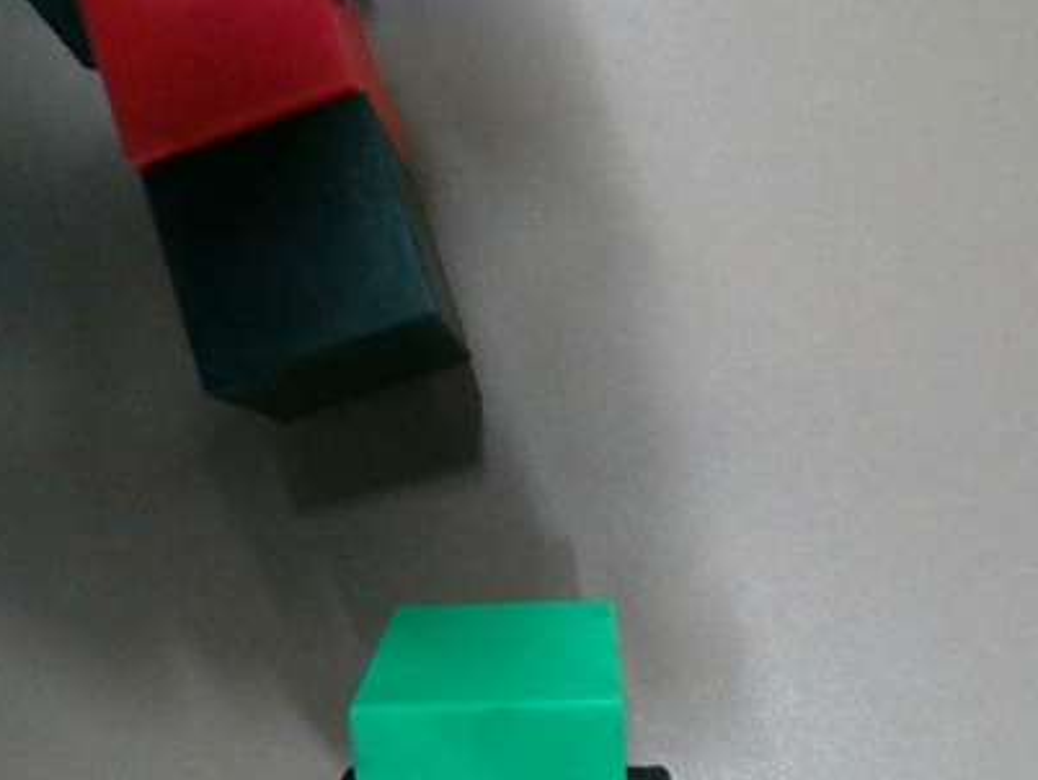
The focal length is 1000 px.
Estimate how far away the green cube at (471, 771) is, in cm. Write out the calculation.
Real span: about 3.4 cm
Opposite edges: (356, 776), (627, 766)
Apparent span = sqrt((627 - 356)^2 + (776 - 766)^2) = 271 px
Distance = focal length * real span / apparent span = 1000 * 3.4 / 271 = 12.5 cm
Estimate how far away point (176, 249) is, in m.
0.141
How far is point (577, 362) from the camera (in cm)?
18.2
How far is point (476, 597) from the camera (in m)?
0.180
